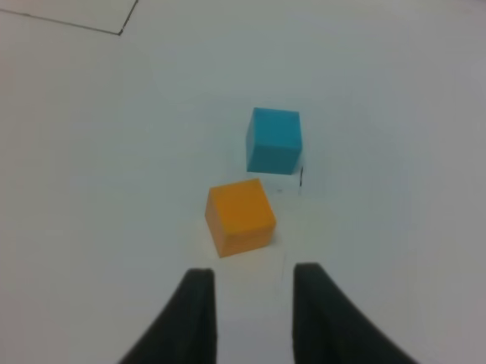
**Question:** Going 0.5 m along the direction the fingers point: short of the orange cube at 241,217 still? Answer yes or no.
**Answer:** no

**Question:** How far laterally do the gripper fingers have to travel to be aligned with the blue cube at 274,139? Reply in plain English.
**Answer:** From here, 0.034 m to the right.

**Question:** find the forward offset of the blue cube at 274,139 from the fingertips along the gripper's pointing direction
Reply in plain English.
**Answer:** Roughly 0.293 m.

